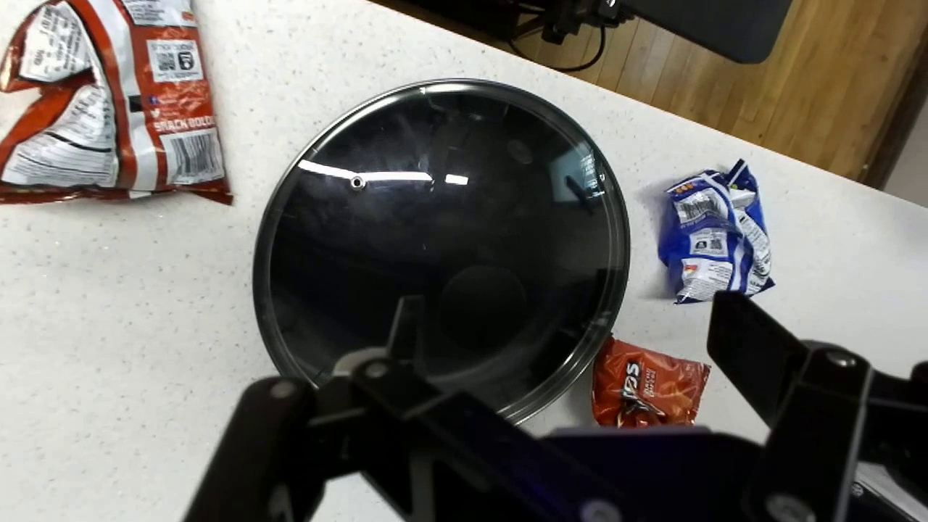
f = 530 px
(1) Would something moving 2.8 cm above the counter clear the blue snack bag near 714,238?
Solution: no
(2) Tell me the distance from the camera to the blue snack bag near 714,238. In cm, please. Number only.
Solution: 48.0
